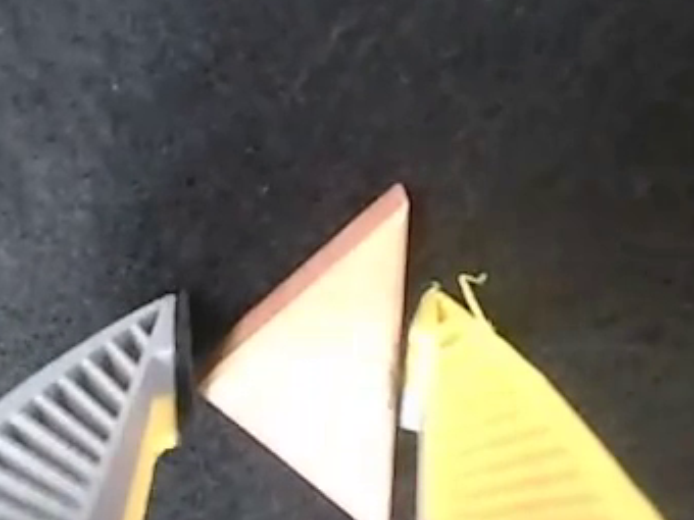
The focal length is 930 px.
**Could you estimate how far the pale triangle @ [317, 382] is from the camera?
a: 8.4 inches
b: 4.5 inches**
b

**Please verify whether the lens is less than 7 inches from the point at [615, 204].
a: No
b: Yes**
b

**How far is the pale triangle @ [317, 382] away from the point at [380, 300], in inches?**
0.5 inches.

**I wonder if the point at [501, 306] is further away from the camera than the point at [64, 58].
a: Yes
b: No**
a

**How far is the point at [162, 151] located from the point at [252, 410]?
a: 1.3 inches
b: 2.7 inches**
a

**Is the point at [380, 300] in excess of 3 inches from the lens?
a: No
b: Yes**
b

**Please tell me the depth of the point at [162, 151] as seen from the camera.
a: 2.2 inches
b: 4.0 inches
c: 1.2 inches
d: 0.7 inches**
b

